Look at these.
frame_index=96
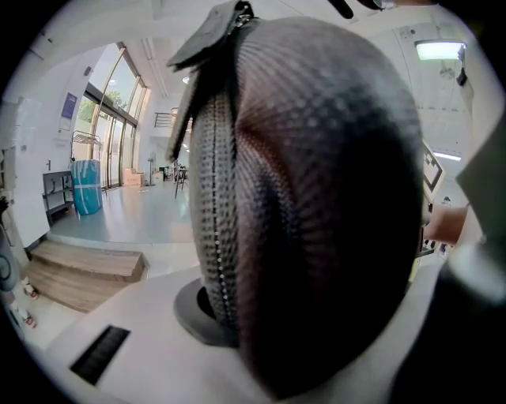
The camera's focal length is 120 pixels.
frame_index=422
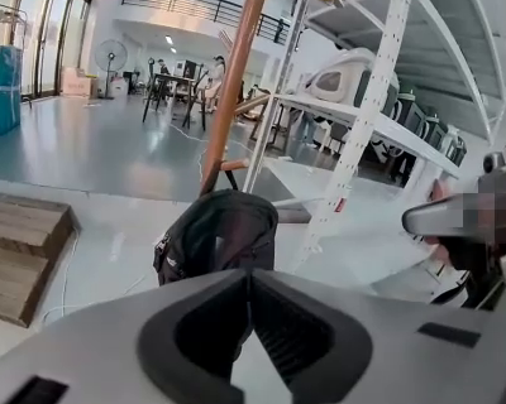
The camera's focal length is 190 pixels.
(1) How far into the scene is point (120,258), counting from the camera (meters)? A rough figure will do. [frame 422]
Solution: 0.9 metres
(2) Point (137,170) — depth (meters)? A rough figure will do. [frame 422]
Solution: 1.3 metres
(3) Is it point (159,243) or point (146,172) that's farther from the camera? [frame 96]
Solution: point (146,172)
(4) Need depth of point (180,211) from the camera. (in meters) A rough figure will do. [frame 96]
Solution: 2.0 metres
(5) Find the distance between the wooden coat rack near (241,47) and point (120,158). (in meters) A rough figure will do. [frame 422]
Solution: 1.5 metres
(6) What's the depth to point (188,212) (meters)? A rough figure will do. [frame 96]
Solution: 2.0 metres
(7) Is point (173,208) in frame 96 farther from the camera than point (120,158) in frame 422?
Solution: yes
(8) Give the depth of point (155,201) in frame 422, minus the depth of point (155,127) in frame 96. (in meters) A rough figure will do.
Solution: -2.9 metres
